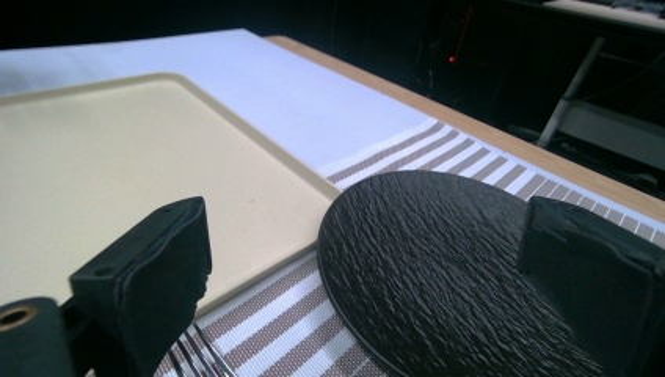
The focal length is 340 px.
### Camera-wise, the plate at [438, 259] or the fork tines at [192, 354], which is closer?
I'd say the fork tines.

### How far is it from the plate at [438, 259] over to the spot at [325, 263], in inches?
That's roughly 3.5 inches.

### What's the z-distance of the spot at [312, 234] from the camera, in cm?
Close to 27.5 centimeters.

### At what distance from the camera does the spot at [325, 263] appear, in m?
Estimated at 0.228 meters.

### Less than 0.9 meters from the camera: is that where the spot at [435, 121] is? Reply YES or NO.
YES.

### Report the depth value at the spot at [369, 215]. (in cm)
That's 28.0 centimeters.

